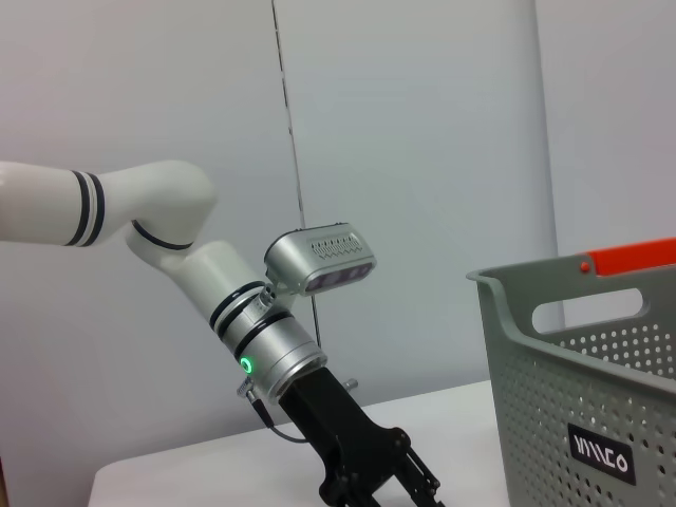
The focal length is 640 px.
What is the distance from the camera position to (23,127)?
0.775 metres

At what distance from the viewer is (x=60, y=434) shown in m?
0.800

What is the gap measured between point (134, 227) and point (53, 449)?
406mm

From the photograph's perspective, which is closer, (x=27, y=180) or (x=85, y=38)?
(x=27, y=180)

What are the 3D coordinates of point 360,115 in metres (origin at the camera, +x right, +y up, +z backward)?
(0.021, 0.188, -0.862)

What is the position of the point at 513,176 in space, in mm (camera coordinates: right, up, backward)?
(240, 111, -912)

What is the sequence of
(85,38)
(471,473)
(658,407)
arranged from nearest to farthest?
(658,407)
(471,473)
(85,38)

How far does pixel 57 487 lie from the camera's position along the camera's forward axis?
0.803 metres

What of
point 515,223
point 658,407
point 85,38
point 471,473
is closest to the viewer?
point 658,407

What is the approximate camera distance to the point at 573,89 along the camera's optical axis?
32.51 inches

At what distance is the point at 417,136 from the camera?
0.879 meters

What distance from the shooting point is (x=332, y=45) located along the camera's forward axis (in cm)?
84.5

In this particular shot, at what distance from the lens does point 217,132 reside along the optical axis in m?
0.825

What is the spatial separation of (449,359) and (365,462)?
1.486ft

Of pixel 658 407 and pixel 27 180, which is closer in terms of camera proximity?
pixel 658 407

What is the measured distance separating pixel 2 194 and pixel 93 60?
0.392m

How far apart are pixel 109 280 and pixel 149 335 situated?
0.085m

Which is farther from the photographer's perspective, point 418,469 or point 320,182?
point 320,182

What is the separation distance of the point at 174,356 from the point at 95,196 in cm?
37.2

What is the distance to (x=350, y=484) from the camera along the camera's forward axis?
0.471 metres

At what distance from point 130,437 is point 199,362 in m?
0.125

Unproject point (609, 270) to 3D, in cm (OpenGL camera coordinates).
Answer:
(23.4, -1.4, -56.8)

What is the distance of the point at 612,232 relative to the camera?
805mm
